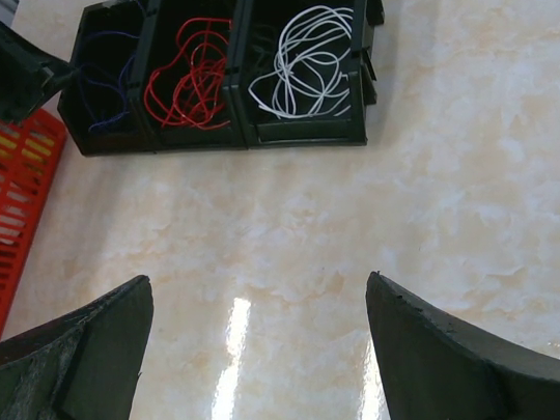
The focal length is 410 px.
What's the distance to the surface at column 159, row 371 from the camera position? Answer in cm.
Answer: I'd estimate 42.0cm.
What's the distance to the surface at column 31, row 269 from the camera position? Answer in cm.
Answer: I'd estimate 54.2cm.
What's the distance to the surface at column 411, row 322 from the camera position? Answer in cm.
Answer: I'd estimate 10.5cm.
